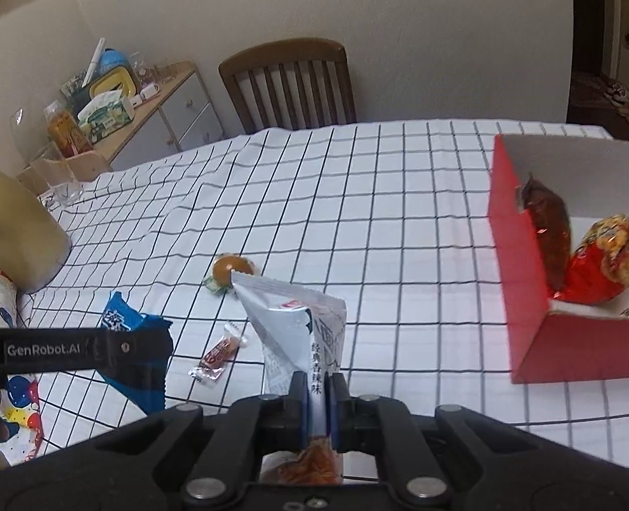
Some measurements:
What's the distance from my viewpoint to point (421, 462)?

6.1 centimetres

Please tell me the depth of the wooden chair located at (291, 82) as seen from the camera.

114.7 centimetres

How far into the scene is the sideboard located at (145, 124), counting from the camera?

87.7 centimetres

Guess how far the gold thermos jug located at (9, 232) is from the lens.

45.9 centimetres

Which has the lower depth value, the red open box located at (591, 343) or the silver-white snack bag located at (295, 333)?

the silver-white snack bag

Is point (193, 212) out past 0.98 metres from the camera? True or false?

false

